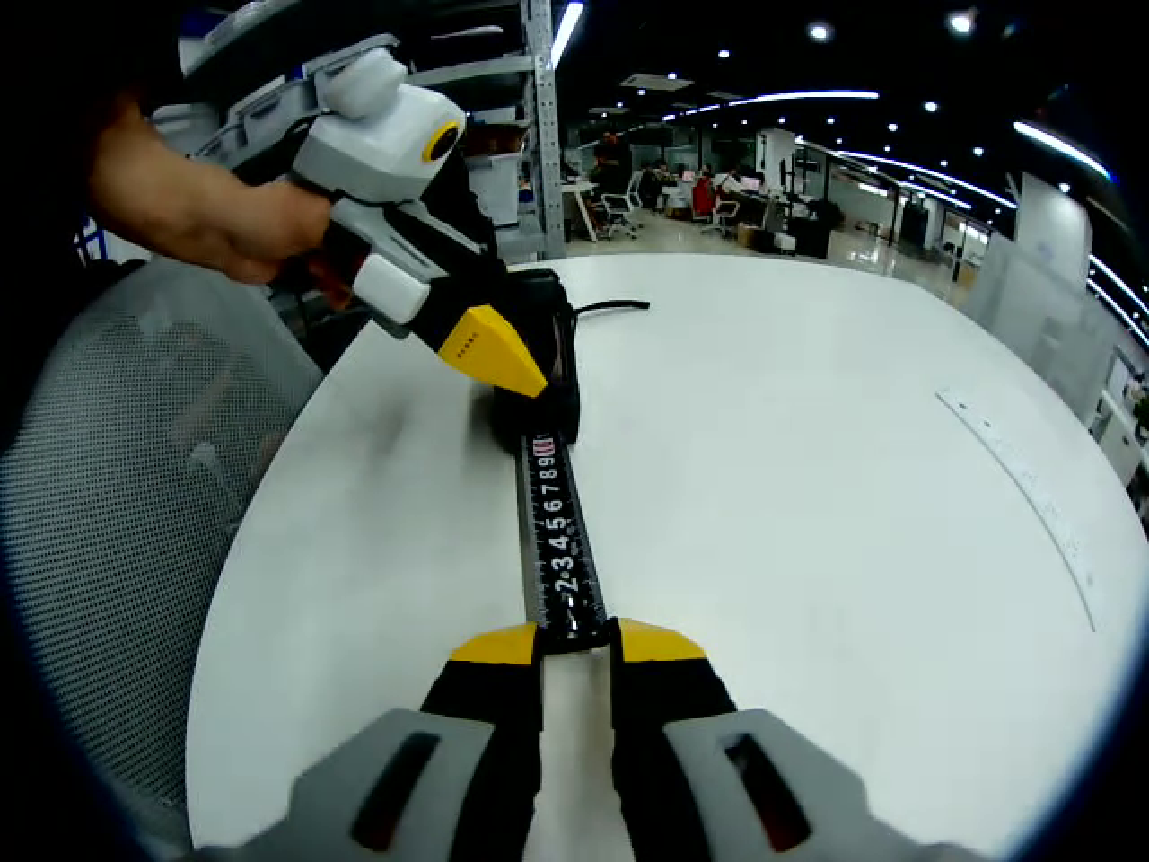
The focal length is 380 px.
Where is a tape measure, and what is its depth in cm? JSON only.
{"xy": [564, 597], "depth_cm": 12.2}
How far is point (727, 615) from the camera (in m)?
0.132
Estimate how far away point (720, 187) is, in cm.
380.4
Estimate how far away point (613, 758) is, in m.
0.089
